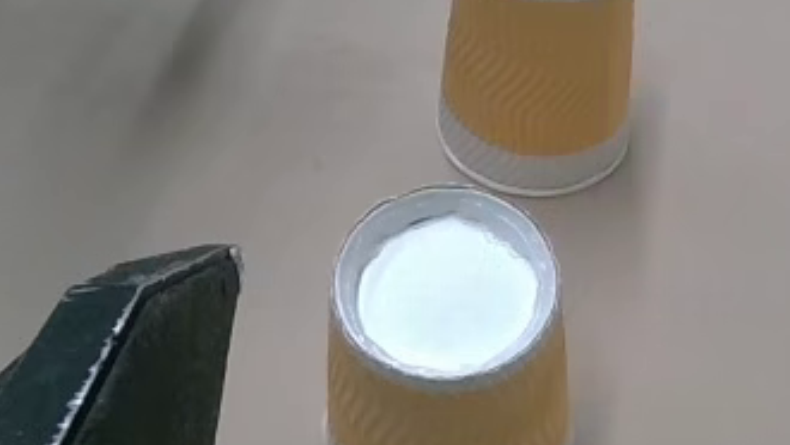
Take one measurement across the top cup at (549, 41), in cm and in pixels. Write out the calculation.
Real span ~ 5.9 cm
Edge pixels: (449, 37), (631, 45)
Span in the image = sqrt((631 - 449)**2 + (45 - 37)**2) = 182 px
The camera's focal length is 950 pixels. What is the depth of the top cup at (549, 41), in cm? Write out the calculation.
Distance from the camera = focal length * real span / span in the image = 950 * 5.9 / 182 = 30.8 cm
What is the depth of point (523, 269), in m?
0.219
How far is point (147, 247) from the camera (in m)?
0.317
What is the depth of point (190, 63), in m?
0.369
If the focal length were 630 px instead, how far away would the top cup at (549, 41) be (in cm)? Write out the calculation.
Distance from the camera = focal length * real span / span in the image = 630 * 5.9 / 182 = 20.4 cm
